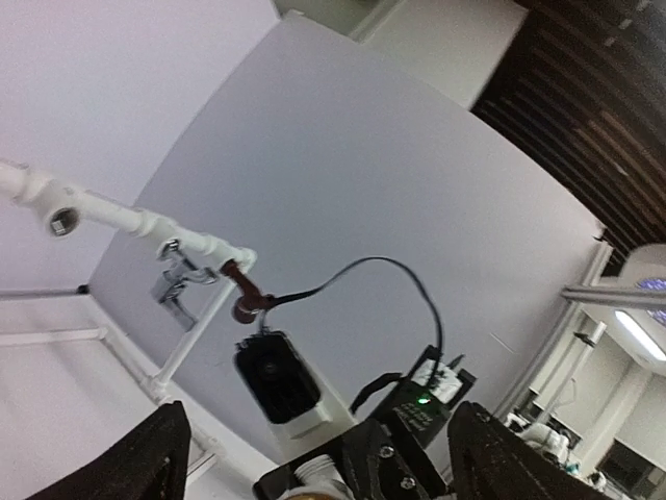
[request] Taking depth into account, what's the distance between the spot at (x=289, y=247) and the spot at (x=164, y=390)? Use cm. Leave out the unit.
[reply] 42.4
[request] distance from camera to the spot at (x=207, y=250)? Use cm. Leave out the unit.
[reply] 46.4
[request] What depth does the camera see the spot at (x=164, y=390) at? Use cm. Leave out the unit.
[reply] 66.1
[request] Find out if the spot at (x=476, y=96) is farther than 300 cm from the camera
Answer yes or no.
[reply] No.
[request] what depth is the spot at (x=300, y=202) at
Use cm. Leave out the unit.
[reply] 80.5
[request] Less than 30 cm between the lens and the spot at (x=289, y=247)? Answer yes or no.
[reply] No.
